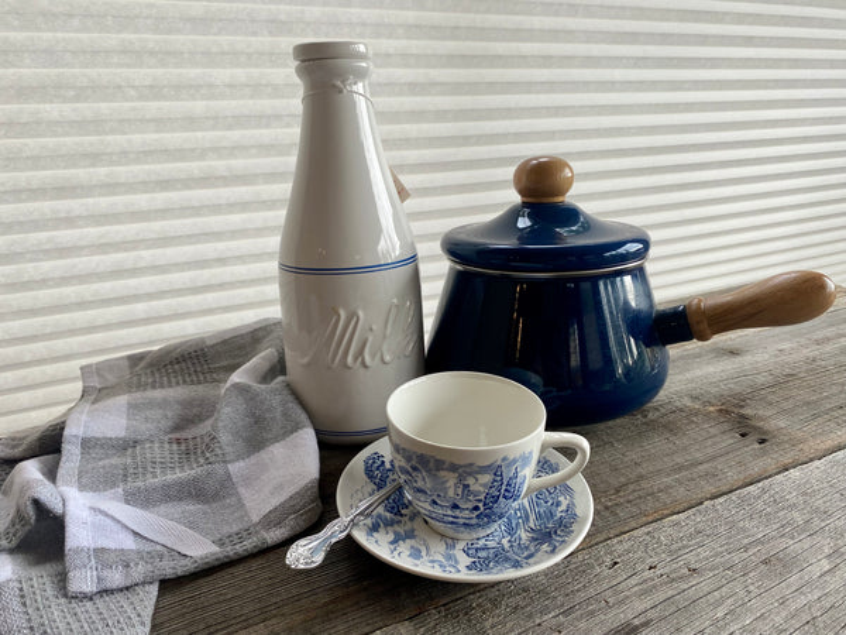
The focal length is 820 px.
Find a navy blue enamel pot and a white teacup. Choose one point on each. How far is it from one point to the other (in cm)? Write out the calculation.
Navy blue enamel pot: at (581, 304), depth ≈ 56.4 cm
White teacup: at (471, 449), depth ≈ 44.4 cm
Gap across the image ≈ 11.5 cm
Depth gap = 56.4 - 44.4 = 12.0 cm
Straight-line distance = sqrt(gap across the image^2 + depth gap^2) = sqrt(11.5^2 + 12.0^2) = 16.6 cm
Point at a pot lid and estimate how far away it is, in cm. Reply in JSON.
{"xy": [546, 230], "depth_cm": 57.4}
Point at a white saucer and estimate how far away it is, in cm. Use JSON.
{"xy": [477, 556], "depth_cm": 46.9}
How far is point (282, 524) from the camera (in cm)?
50.8
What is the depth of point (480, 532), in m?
0.480
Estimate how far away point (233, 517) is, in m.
0.514
